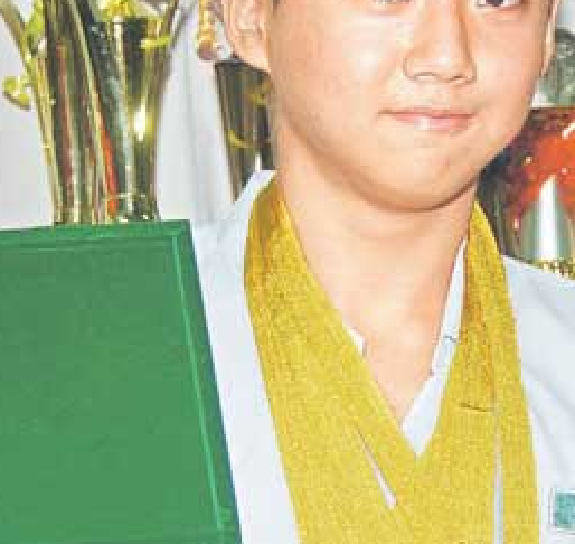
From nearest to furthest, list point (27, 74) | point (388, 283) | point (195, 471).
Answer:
point (195, 471), point (388, 283), point (27, 74)

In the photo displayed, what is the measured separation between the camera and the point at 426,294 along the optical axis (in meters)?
1.26

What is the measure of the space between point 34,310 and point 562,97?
0.88 meters

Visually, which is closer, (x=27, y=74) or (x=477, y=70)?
(x=477, y=70)

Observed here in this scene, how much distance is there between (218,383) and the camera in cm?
119

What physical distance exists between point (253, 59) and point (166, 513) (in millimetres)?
363

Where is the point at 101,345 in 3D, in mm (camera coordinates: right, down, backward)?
(-114, 45, -1093)

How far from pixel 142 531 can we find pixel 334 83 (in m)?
0.32

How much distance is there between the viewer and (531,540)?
1.19m

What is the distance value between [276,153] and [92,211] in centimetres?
52

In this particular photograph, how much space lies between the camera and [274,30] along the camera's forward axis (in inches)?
47.5

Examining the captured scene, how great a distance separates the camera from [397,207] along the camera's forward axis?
1188 mm

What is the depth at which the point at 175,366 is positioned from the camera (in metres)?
1.09

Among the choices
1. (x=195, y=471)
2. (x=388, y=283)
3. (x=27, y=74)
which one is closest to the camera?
(x=195, y=471)

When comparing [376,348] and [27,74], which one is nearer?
[376,348]

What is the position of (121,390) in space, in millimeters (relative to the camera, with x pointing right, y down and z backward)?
(-100, 72, -1076)

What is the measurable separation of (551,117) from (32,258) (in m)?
0.83

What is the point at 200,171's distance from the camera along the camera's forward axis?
6.66ft

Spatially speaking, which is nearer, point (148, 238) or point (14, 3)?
point (148, 238)

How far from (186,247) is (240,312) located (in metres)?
0.12

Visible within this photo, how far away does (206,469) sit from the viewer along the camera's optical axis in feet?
3.47

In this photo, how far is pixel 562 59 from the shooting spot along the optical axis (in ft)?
5.97

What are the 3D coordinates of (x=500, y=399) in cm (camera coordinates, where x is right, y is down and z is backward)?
(15, 9, -123)
